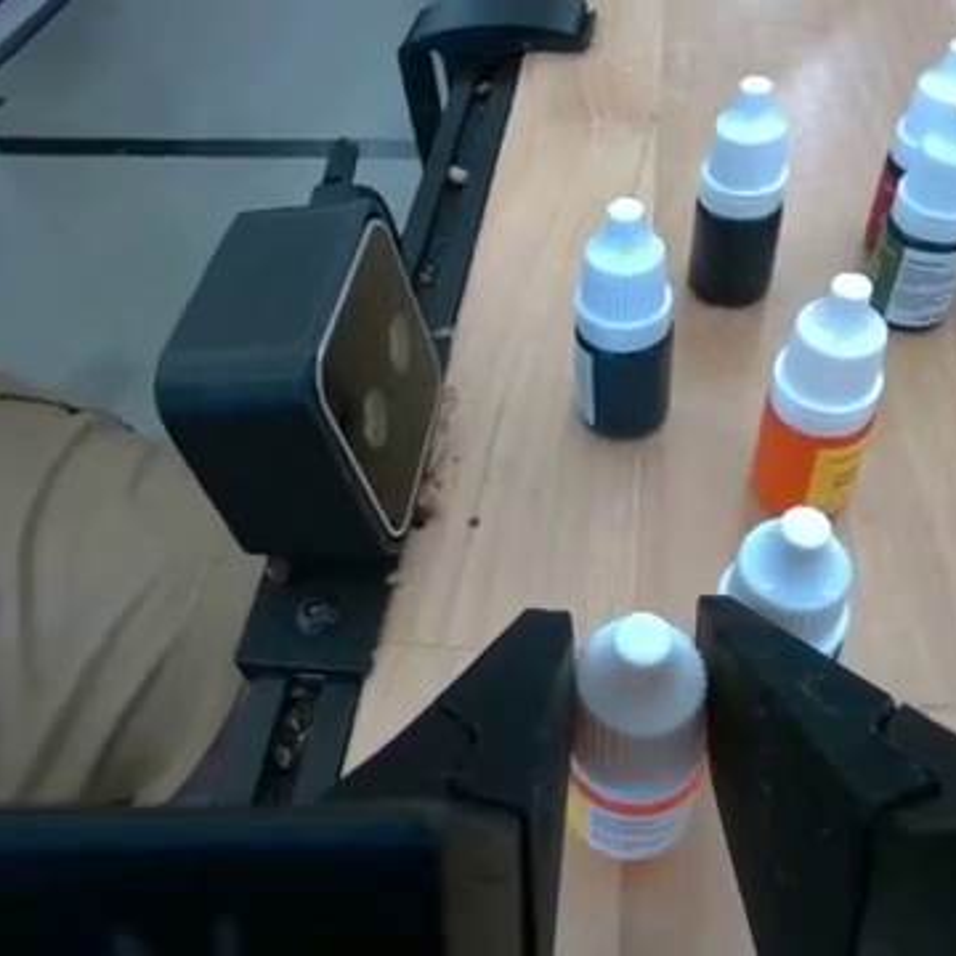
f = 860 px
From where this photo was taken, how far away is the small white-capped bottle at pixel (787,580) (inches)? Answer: 4.2 inches
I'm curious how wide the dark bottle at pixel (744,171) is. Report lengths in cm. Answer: 1.6 centimetres
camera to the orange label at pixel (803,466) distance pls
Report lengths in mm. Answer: 149 millimetres
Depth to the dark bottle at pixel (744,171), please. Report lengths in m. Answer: 0.174 metres
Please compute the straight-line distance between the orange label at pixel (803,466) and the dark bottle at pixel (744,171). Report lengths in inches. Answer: 2.6 inches
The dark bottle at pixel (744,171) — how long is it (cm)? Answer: 4.9 centimetres
